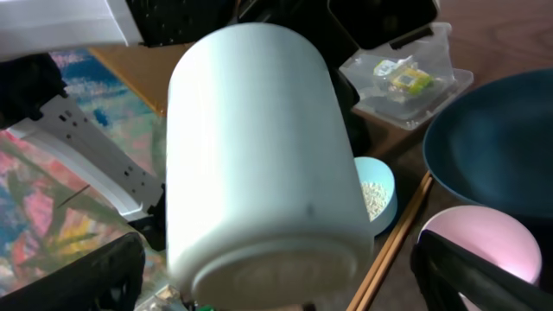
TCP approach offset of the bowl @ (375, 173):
26.4cm
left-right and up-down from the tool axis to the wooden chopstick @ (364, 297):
10.1cm to the right, 20.8cm down
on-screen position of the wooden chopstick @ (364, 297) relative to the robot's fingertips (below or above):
below
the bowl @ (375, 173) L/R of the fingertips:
right
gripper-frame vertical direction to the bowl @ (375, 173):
down
